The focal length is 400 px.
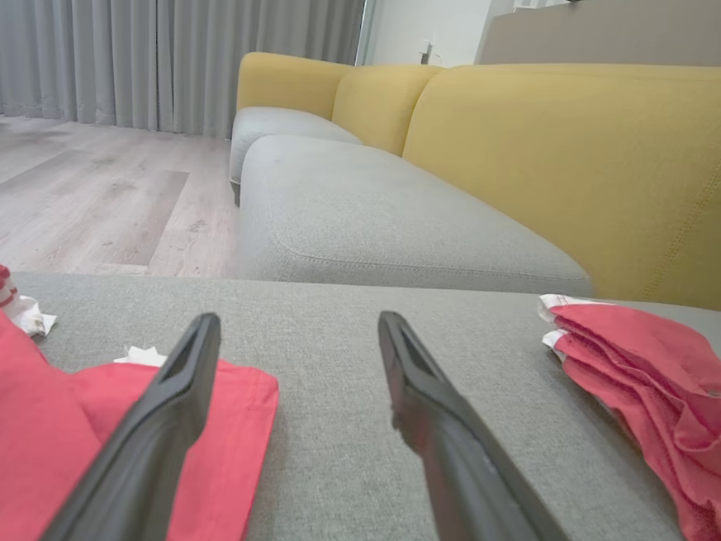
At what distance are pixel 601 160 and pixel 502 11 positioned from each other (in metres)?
1.244

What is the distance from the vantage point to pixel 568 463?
0.735 ft

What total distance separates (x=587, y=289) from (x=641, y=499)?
557mm

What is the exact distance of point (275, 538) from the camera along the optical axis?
0.150 metres

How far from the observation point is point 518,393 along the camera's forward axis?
0.893ft

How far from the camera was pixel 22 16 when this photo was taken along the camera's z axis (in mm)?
2584

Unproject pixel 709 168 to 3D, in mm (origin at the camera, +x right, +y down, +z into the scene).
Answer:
(498, -146, 647)

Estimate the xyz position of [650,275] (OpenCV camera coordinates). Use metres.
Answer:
(0.459, 0.009, 0.707)

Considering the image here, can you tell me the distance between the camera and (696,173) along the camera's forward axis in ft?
2.157

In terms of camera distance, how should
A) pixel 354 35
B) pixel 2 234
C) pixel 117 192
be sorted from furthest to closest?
pixel 354 35 → pixel 117 192 → pixel 2 234

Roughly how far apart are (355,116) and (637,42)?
1.288 metres

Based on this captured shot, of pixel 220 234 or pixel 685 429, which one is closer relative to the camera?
pixel 685 429

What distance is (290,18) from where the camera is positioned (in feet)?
10.354

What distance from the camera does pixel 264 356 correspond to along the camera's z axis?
252 mm

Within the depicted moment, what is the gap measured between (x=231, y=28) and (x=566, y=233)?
316.7cm

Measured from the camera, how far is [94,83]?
2.893 m

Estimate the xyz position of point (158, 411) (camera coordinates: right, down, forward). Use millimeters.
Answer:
(-36, 25, 66)

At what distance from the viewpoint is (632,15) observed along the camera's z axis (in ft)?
3.751

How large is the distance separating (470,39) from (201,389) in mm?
2069

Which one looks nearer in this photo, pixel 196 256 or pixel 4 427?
pixel 4 427

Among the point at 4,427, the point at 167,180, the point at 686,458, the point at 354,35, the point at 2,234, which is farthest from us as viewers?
the point at 354,35

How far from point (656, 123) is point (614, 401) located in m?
0.657

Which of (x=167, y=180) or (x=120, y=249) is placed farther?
(x=167, y=180)
